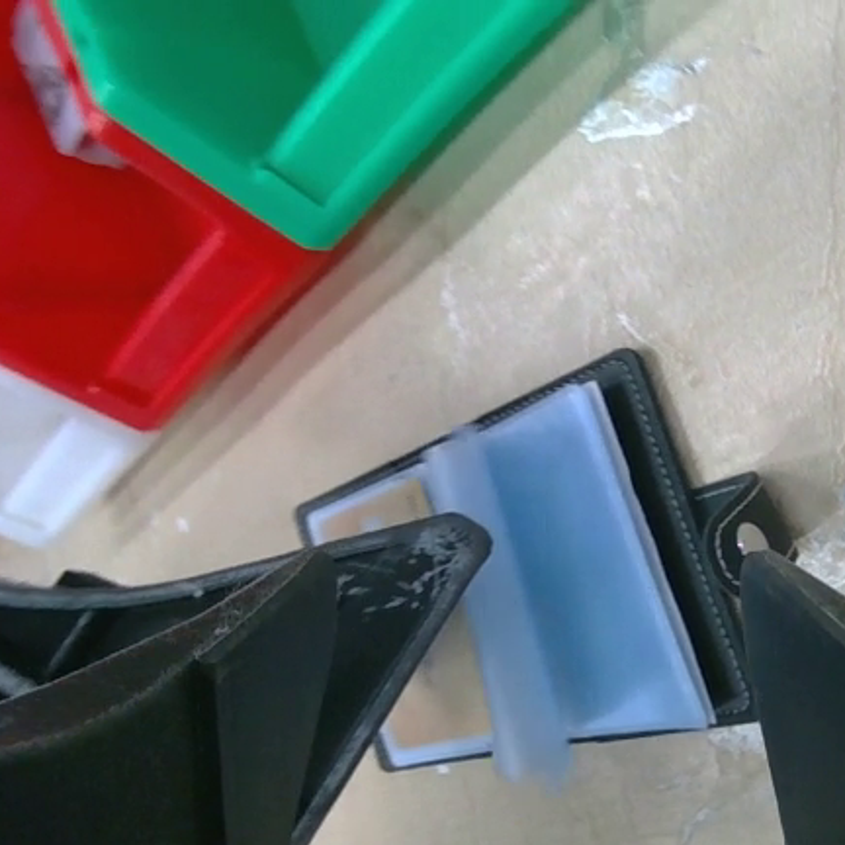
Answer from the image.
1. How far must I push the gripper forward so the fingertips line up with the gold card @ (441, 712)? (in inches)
~1.4 inches
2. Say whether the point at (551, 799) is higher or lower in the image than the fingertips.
Lower
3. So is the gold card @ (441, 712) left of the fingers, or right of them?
Left
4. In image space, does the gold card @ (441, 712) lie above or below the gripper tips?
Below
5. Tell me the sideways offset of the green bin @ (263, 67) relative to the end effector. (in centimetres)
8.1 centimetres left
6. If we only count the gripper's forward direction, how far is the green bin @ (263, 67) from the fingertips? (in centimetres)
~16.7 centimetres
